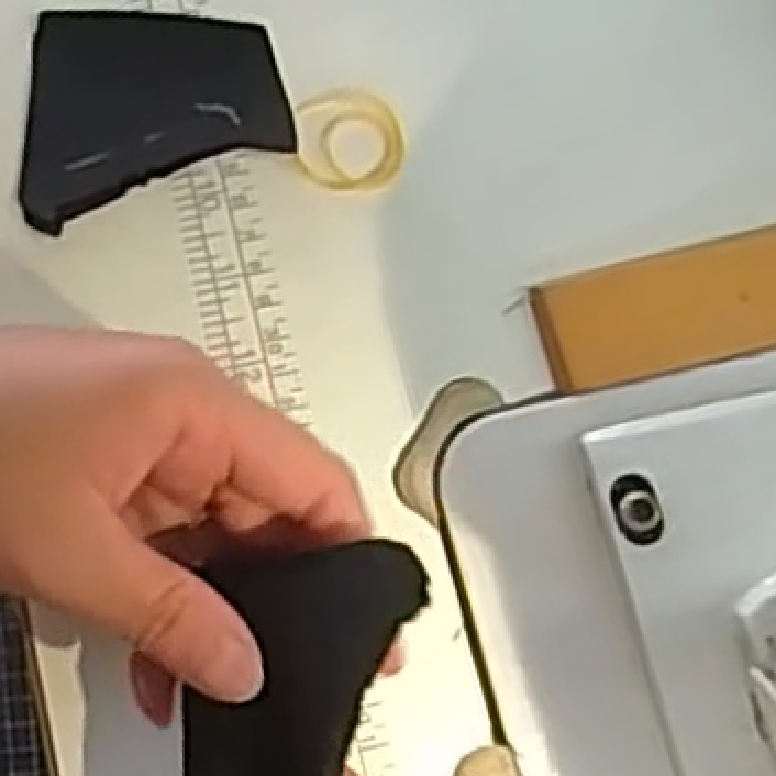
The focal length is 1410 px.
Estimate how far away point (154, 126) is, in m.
0.40
